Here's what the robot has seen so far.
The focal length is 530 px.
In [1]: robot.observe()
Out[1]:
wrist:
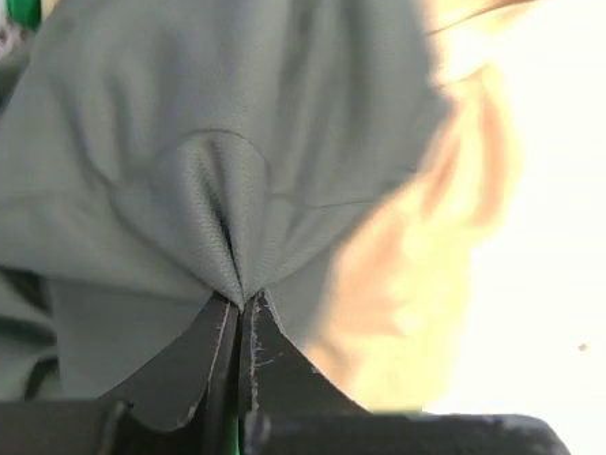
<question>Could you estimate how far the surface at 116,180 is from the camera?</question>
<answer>168 mm</answer>
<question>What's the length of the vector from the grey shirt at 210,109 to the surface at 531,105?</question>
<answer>385 mm</answer>
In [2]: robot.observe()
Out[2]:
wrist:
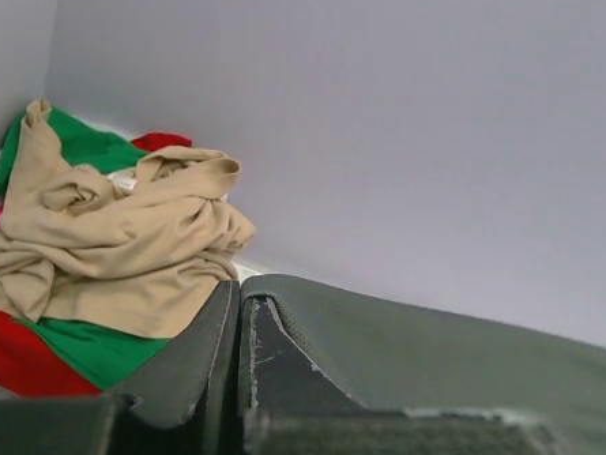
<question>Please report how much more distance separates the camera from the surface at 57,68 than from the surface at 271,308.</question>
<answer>534 mm</answer>
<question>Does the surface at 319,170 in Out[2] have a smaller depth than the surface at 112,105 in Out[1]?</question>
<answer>no</answer>
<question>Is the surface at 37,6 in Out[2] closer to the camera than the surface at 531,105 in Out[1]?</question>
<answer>no</answer>
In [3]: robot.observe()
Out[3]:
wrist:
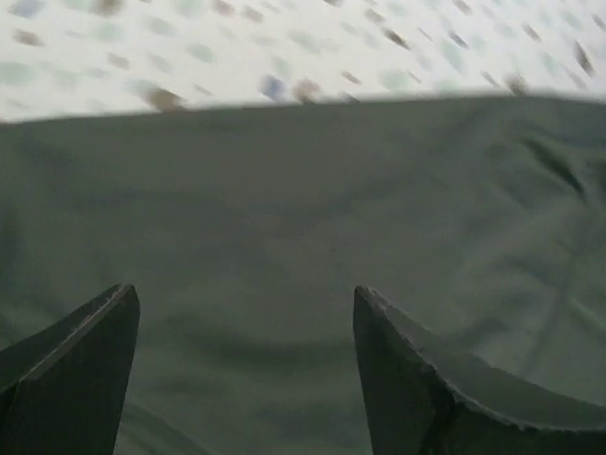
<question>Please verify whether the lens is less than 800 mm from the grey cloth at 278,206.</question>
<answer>yes</answer>
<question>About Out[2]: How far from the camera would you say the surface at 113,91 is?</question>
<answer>672 mm</answer>
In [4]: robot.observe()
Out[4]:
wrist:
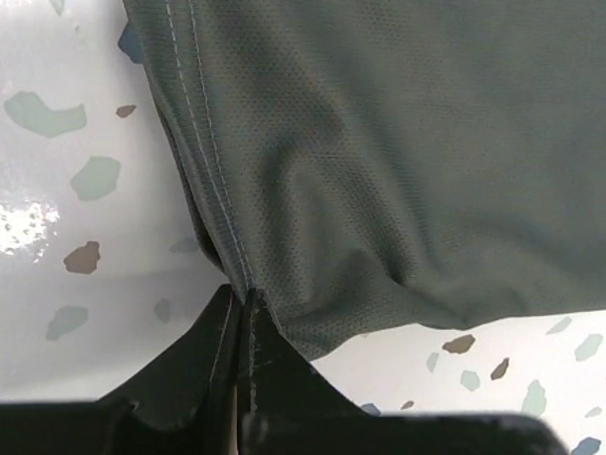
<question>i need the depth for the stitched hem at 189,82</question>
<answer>138 mm</answer>
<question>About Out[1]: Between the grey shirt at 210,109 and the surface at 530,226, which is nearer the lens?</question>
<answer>the grey shirt at 210,109</answer>
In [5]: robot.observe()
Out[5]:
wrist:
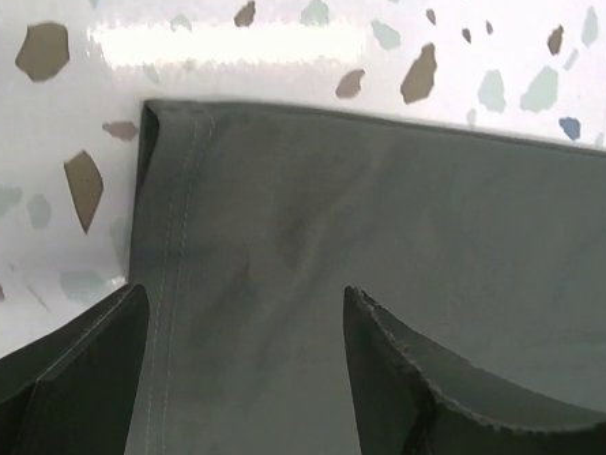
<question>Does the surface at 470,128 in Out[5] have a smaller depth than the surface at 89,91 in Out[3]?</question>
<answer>yes</answer>
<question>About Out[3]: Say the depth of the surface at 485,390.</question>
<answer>82 mm</answer>
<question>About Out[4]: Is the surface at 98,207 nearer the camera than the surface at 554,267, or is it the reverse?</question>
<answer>the surface at 98,207</answer>
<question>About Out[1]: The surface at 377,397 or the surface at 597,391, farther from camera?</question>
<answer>the surface at 597,391</answer>
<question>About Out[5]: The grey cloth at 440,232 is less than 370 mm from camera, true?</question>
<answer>yes</answer>
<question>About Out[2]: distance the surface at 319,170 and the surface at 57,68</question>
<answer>365 mm</answer>
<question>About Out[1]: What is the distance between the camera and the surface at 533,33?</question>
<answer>436 mm</answer>
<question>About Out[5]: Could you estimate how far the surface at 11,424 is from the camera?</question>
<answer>68 mm</answer>
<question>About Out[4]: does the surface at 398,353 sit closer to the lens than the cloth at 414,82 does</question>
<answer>no</answer>
